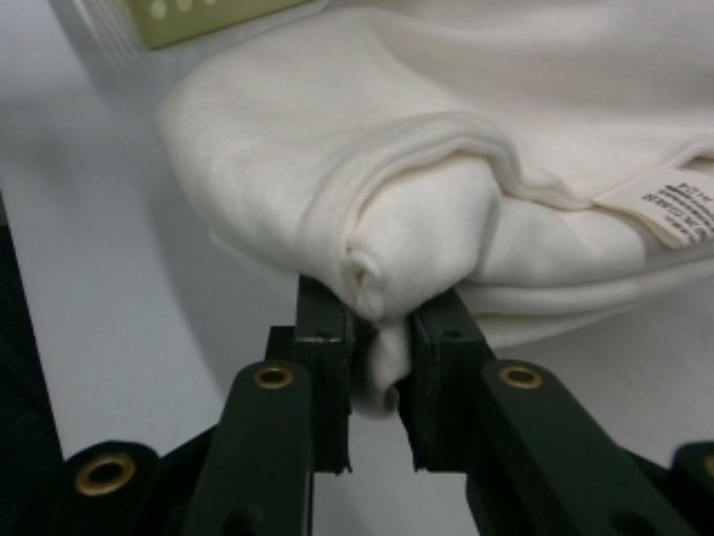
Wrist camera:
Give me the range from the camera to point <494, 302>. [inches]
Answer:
I'd say 3.9 inches.
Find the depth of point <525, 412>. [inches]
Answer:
Looks like 2.5 inches.
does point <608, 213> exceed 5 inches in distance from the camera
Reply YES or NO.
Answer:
NO
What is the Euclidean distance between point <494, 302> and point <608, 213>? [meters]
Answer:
Best guess: 0.030 meters.
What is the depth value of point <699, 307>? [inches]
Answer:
It's roughly 6.8 inches from the lens.
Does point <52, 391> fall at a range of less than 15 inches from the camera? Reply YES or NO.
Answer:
YES
